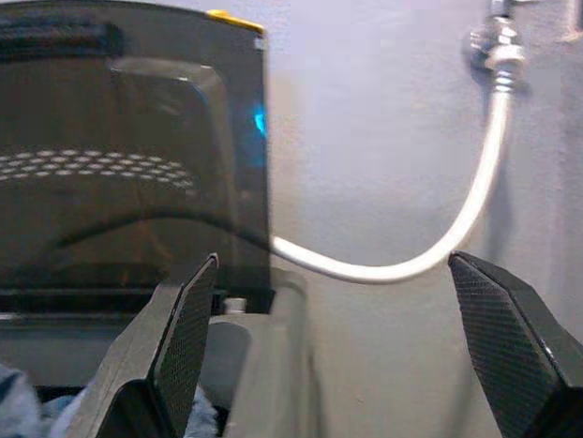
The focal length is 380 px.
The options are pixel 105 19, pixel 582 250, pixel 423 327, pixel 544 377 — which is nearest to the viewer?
pixel 544 377

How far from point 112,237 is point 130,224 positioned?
0.03 m

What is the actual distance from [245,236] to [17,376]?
25.8 centimetres

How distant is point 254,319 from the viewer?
0.32 metres

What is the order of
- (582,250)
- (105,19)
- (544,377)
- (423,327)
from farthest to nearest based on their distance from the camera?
(423,327)
(582,250)
(105,19)
(544,377)

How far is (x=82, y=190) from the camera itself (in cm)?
38.0

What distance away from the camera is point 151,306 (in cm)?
8.2

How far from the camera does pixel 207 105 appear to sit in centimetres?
35.3

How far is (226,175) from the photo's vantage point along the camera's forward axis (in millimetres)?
360

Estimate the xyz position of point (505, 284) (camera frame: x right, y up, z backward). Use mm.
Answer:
(50, -15, -88)

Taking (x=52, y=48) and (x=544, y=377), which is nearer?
(x=544, y=377)

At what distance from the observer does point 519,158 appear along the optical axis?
0.50 metres

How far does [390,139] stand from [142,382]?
49.0cm

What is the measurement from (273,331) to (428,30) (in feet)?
1.39

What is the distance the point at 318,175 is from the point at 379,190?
0.09m

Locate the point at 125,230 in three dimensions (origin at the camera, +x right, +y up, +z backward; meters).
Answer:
(-0.169, -0.011, -0.383)

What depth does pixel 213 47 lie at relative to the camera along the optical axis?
34.6 cm

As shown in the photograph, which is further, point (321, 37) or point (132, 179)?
point (321, 37)

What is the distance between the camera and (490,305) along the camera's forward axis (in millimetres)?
90

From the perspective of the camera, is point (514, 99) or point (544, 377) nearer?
point (544, 377)

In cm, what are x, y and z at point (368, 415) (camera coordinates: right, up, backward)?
(12.0, -30.5, -58.9)

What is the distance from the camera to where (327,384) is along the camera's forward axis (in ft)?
1.92

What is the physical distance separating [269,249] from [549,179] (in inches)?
15.67
